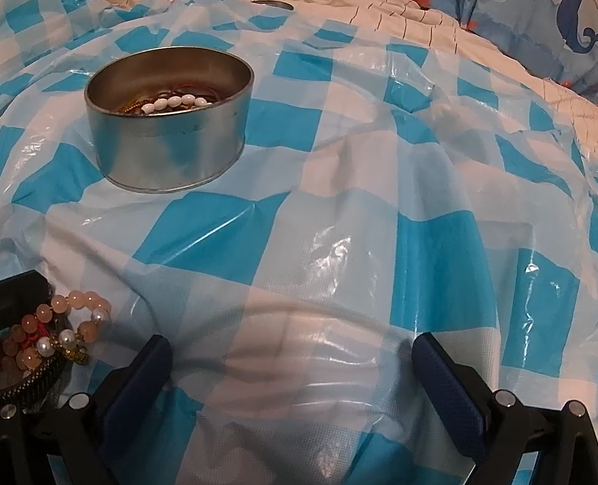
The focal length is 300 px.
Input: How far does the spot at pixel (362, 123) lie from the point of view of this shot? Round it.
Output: 21 centimeters, roughly.
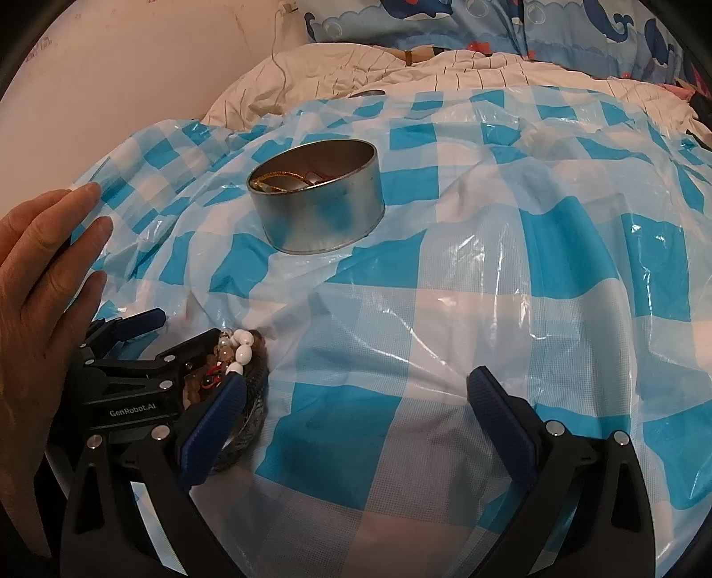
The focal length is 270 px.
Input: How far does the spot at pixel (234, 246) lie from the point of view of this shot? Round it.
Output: 21 centimeters, roughly.
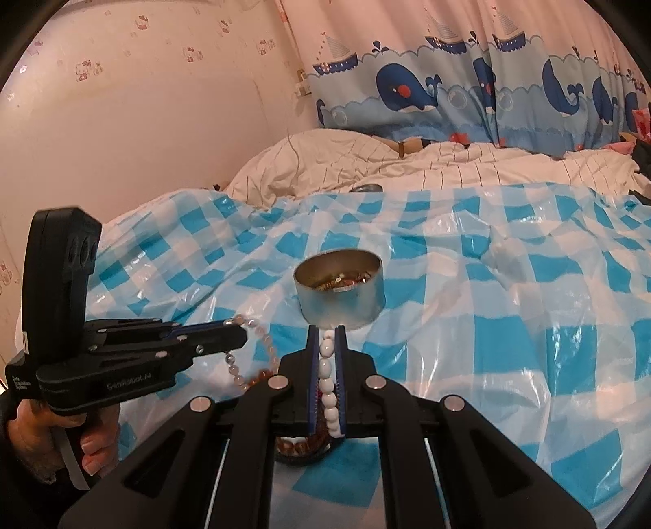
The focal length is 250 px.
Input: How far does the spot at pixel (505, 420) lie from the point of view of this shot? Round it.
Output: 11 centimeters, roughly.
